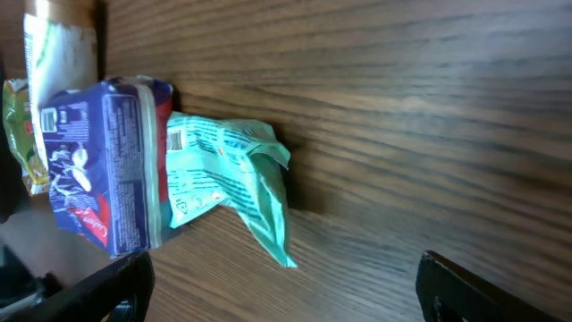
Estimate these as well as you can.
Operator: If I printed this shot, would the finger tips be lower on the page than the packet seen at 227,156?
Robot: Yes
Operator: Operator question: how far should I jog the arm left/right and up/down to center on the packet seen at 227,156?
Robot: Left 1.2 in, then up 0.4 in
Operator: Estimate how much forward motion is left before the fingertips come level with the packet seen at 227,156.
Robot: Approx. 2.7 in
